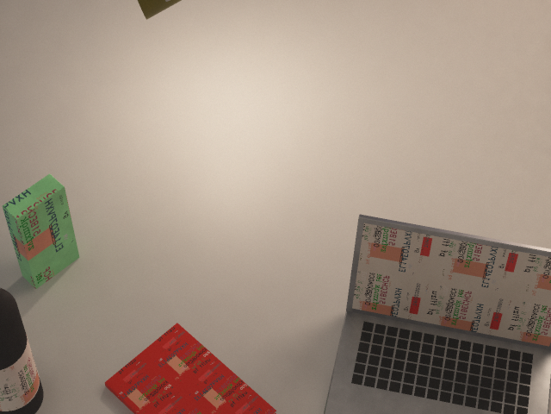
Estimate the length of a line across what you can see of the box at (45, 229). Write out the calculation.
Actual size ~ 9.6 cm
Edges: (12, 239), (71, 222)
Size in pixels = sqrt((71 - 12)**2 + (239 - 222)**2) = 61 px
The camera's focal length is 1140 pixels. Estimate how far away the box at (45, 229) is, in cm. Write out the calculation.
Depth = focal length * actual size / size in pixels = 1140 * 9.6 / 61 = 179.4 cm
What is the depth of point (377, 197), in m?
1.954
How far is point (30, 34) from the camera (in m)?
2.186
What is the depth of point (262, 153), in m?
2.011
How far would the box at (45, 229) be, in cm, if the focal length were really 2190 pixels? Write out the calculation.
Depth = focal length * actual size / size in pixels = 2190 * 9.6 / 61 = 344.7 cm
